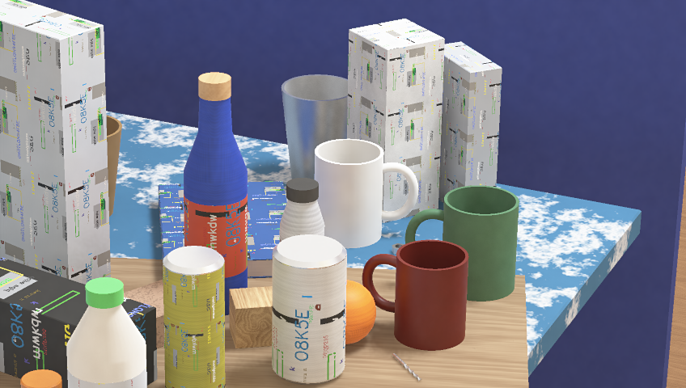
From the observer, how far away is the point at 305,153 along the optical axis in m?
2.283

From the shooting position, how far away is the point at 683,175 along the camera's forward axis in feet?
7.823

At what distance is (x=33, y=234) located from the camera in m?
2.029

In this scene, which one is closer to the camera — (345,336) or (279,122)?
(345,336)

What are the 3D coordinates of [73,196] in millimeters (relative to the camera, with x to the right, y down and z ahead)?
(-252, 3, 1989)

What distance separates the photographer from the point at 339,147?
7.214ft

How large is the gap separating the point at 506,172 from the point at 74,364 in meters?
0.887

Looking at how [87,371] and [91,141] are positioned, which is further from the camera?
[91,141]

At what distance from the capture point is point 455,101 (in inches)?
87.35

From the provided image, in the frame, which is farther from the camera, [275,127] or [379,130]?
[275,127]

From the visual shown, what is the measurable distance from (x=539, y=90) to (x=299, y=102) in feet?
1.013

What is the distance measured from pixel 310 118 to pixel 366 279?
0.310 metres

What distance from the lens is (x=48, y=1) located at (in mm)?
2638

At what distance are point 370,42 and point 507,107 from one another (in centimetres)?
30.5

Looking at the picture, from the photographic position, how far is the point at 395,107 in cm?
218.5

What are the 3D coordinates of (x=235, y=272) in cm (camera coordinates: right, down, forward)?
(-10.2, 7.4, 201.5)

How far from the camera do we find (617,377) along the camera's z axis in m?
2.501

